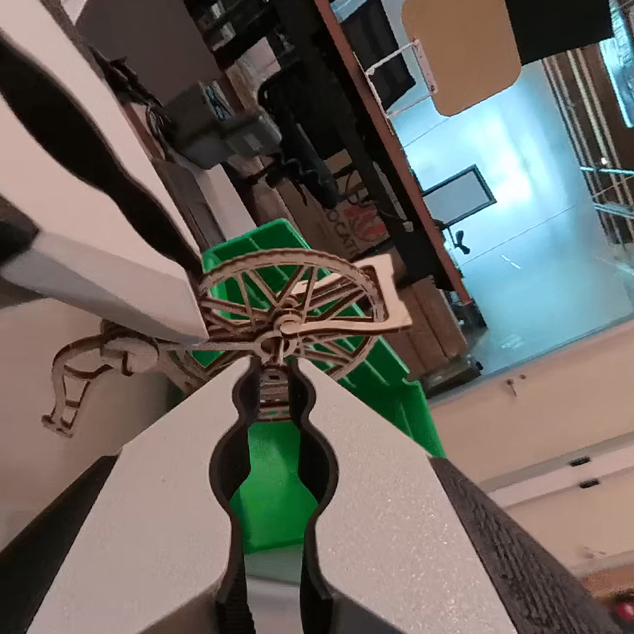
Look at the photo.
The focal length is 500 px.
**Question:** Quick one: depth of the surface at column 573, row 214, in centimeters? Tell me briefly.
**Answer:** I'd estimate 378.0 cm.

**Question:** Is the surface at column 230, row 283 in front of the surface at column 119, row 570, as seen from the camera?
**Answer:** no

**Question:** Is the surface at column 466, row 500 in front of the surface at column 26, row 292, as seen from the camera?
**Answer:** yes

**Question:** If I'm looking through this camera, how far away is the surface at column 97, row 274, in centimeters? Tell me briefly.
**Answer:** Approximately 10.4 cm.

**Question:** Distance from the surface at column 573, row 214 to the surface at column 466, row 500, in centimeters? Tell me briefly.
**Answer:** About 411.7 cm.

**Question:** Work out how far the surface at column 270, row 461 is from the camera's viewpoint. (Unit: centimeters) Tell me briefly.
**Answer:** The surface at column 270, row 461 sits about 37.8 cm away.

